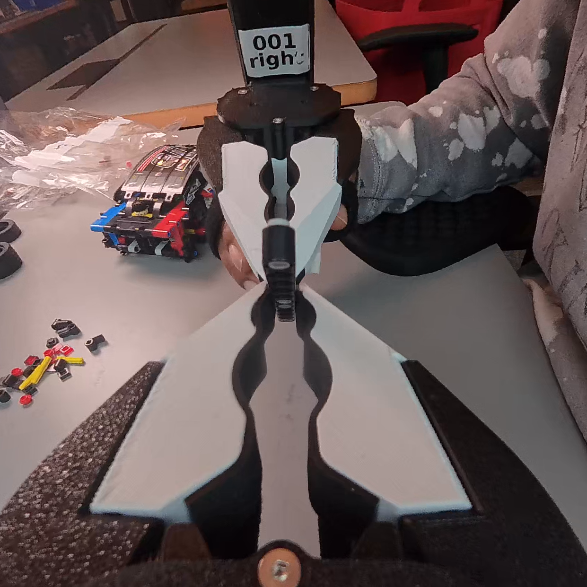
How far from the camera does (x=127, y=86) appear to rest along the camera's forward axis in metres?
0.847

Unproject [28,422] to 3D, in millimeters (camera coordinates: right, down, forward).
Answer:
(-191, 95, 268)

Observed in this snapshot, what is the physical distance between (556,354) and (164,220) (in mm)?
335

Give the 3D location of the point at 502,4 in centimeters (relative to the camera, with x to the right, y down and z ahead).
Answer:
(46.1, -62.9, 90.2)

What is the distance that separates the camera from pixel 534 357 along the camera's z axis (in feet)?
0.847

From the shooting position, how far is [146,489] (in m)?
0.063

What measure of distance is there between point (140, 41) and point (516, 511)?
4.979ft

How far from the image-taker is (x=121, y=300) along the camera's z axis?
361mm

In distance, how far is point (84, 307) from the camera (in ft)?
1.182

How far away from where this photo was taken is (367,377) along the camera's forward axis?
90 millimetres

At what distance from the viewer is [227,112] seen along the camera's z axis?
230 millimetres

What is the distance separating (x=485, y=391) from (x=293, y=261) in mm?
197

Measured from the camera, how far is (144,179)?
401 millimetres

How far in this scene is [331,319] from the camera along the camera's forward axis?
0.113m

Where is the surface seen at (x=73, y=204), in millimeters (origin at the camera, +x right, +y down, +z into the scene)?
(-295, -116, 525)
